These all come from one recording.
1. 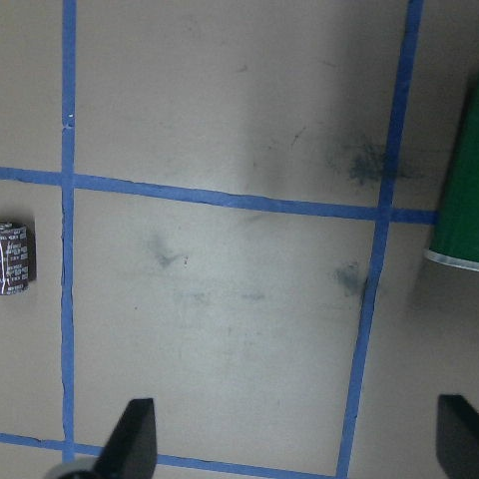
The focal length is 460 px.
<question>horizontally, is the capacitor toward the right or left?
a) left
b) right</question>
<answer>a</answer>
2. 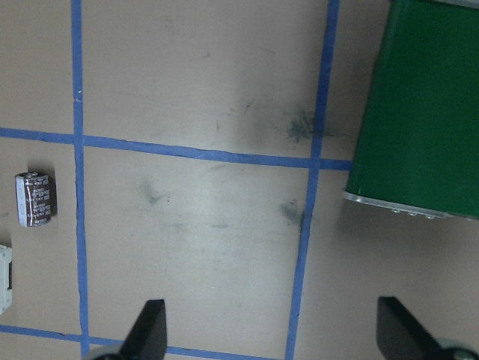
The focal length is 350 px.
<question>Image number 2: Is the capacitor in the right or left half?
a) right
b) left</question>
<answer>b</answer>
